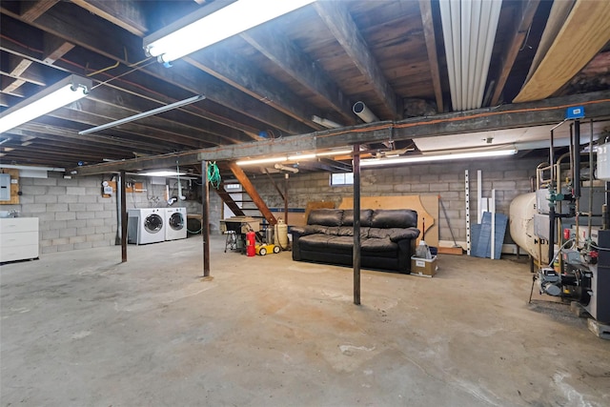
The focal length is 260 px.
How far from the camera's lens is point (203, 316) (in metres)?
2.73

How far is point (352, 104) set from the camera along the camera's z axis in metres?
2.71

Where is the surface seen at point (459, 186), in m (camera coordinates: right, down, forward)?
(3.33, -0.37, 5.62)

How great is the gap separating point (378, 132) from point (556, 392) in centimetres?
246

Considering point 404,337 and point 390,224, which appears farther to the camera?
point 390,224

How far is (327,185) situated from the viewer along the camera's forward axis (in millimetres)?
7199

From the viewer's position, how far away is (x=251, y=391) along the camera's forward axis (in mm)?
1684

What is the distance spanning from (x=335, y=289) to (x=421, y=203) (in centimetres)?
346

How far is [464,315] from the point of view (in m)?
2.70

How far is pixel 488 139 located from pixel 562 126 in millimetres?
686

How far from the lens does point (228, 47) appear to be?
173 centimetres

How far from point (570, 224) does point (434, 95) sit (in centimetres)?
243

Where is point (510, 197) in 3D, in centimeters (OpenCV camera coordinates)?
(414, -12, 526)

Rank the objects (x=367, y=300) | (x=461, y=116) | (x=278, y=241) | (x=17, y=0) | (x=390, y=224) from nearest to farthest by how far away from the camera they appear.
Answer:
(x=17, y=0)
(x=461, y=116)
(x=367, y=300)
(x=390, y=224)
(x=278, y=241)

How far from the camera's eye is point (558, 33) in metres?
1.31

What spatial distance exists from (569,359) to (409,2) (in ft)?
8.90

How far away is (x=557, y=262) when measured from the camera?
3271 mm

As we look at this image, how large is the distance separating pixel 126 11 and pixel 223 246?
613 centimetres

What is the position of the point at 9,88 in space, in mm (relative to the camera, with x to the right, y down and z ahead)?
(-2302, -897, 2031)

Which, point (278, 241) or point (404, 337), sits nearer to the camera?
point (404, 337)

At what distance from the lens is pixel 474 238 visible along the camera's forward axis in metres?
5.47

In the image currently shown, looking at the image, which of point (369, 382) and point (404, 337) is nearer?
point (369, 382)

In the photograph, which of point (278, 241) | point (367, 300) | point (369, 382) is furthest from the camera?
point (278, 241)
